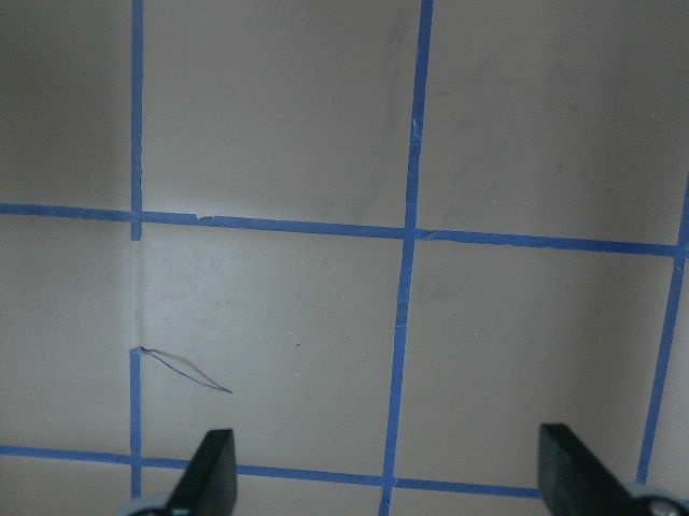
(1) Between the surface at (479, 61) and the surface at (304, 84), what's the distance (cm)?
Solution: 14.8 centimeters
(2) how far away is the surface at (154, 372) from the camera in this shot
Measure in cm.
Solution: 47.1 centimeters
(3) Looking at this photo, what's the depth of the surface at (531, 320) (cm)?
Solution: 44.9 centimeters
